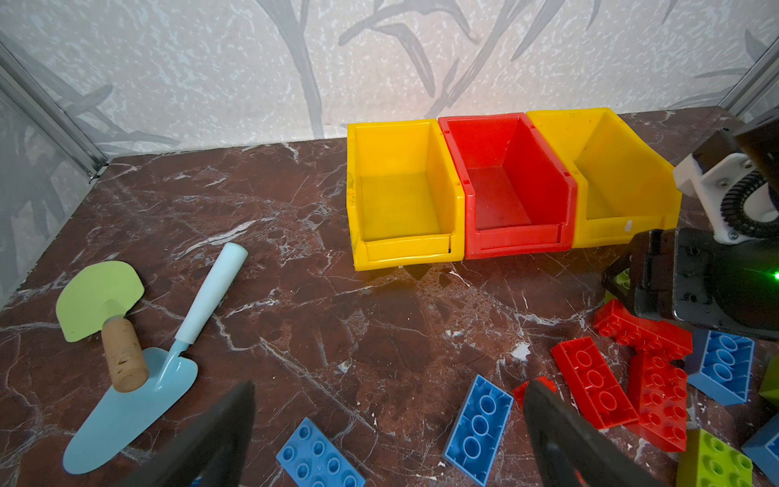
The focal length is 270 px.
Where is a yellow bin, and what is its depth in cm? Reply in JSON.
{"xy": [404, 190], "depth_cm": 39.4}
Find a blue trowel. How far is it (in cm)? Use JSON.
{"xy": [125, 413], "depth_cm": 22.3}
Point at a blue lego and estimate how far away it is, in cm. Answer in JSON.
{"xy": [477, 432], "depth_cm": 21.7}
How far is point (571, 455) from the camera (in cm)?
7.1
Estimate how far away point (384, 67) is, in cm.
43.5
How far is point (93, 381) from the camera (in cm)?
25.4
